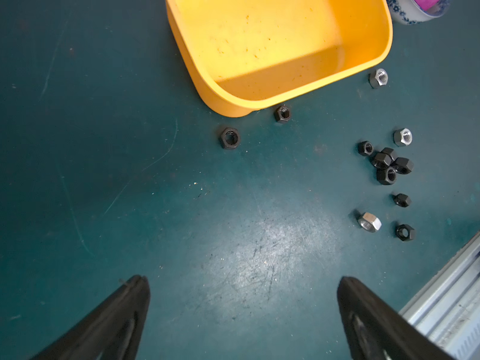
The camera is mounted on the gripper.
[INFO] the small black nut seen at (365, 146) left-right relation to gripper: Right.
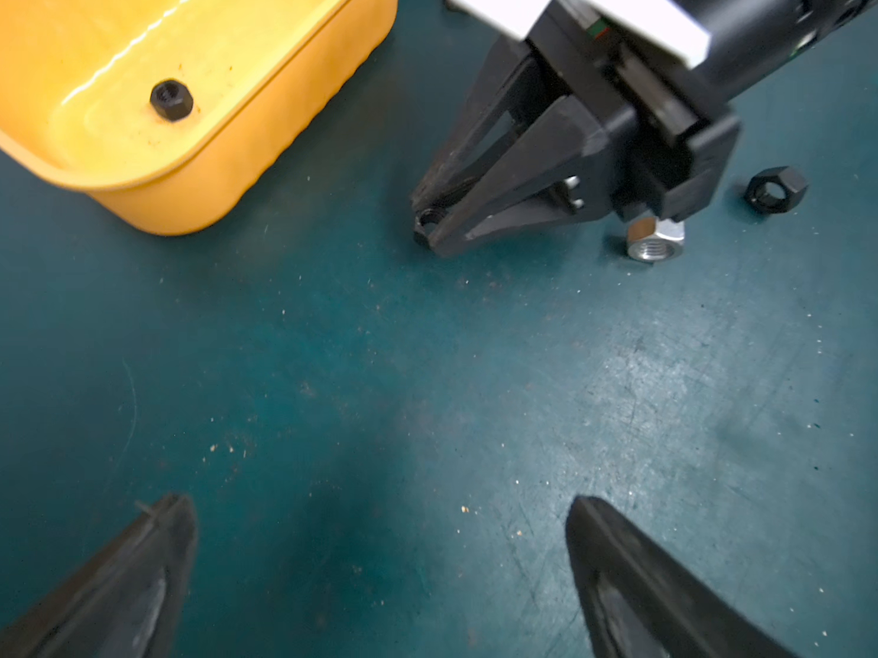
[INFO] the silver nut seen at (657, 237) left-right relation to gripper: Right.
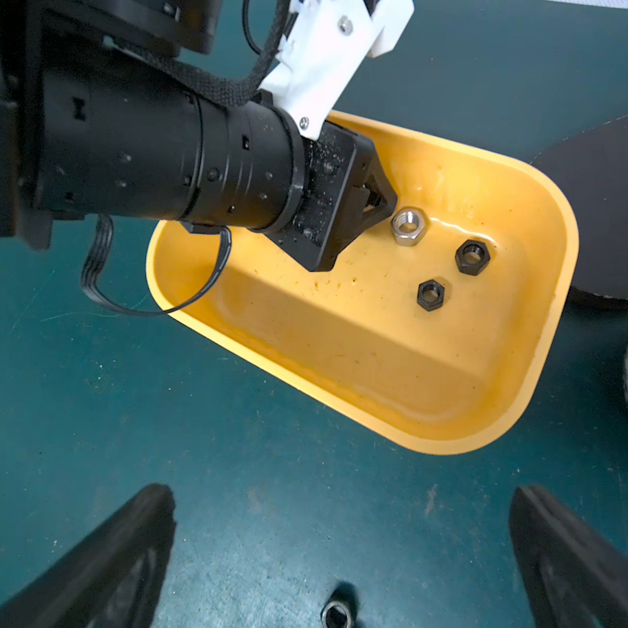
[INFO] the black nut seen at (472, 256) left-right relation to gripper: Right.
